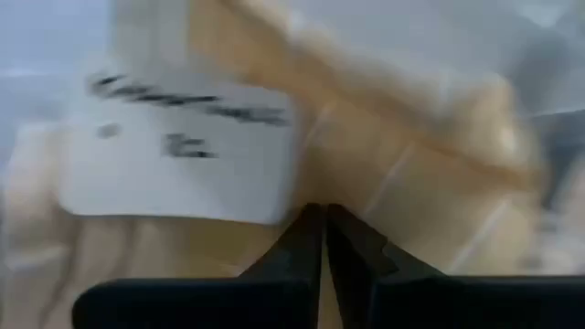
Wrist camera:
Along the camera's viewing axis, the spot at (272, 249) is 2.8 inches out.
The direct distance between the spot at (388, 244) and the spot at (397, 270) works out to 0.5 inches.
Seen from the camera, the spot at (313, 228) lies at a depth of 3.3 inches.
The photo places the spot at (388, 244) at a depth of 2.9 inches.
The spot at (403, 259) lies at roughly 2.6 inches from the camera.
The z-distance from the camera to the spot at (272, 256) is 2.6 inches.
